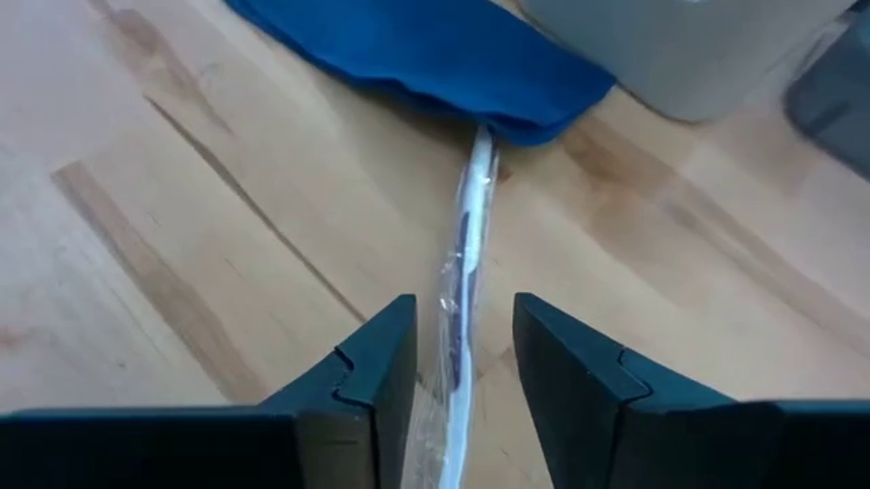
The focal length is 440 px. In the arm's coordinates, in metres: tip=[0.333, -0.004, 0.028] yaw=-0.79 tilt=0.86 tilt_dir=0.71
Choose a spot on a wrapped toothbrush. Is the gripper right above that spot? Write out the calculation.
Wrapped toothbrush: pixel (466, 258)
Spot straight below the gripper: (458, 349)
Offset right in the picture ≈ 0.003 m
Offset up in the picture ≈ 0.030 m
Picture right, in the arm's axes = (cos(yaw), sin(yaw)) = (cos(-0.79), sin(-0.79)) = (0.704, -0.710)
Picture up, in the arm's axes = (-sin(yaw), cos(yaw)) = (0.710, 0.704)
Move = offset right × picture right + offset up × picture up = 0.003 × (0.704, -0.710) + 0.030 × (0.710, 0.704) = (0.023, 0.019) m
Goal = tip + move = (0.333, -0.004) + (0.023, 0.019) = (0.356, 0.015) m
Length of the move = √(0.023² + 0.019²) = 0.030 m
Lined up (within 0.02 m)? 0.030 ≥ 0.02, so no
